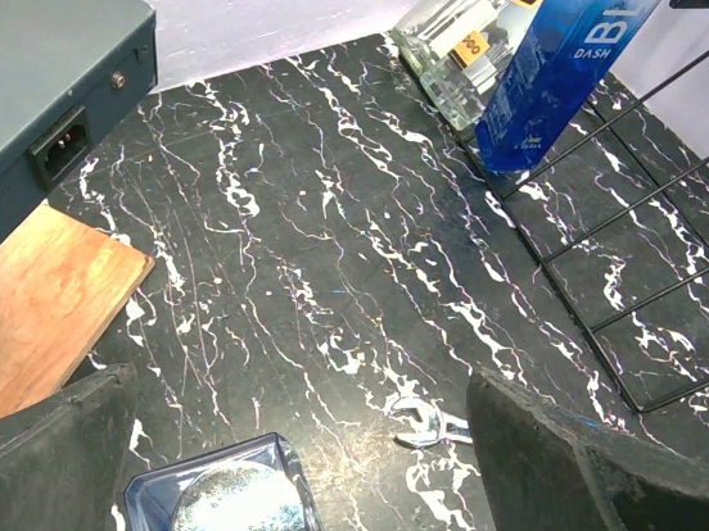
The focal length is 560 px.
Centering the tool tip on the bottle seen at (x=581, y=31) calls for a sideways translation of 0.22 m to the right.
In this image, the wooden board seen at (x=13, y=330) sits on the gripper's left.
Projected onto the approach axis, the distance from the fingertips to the wooden board seen at (x=13, y=330) comes to 0.20 m.
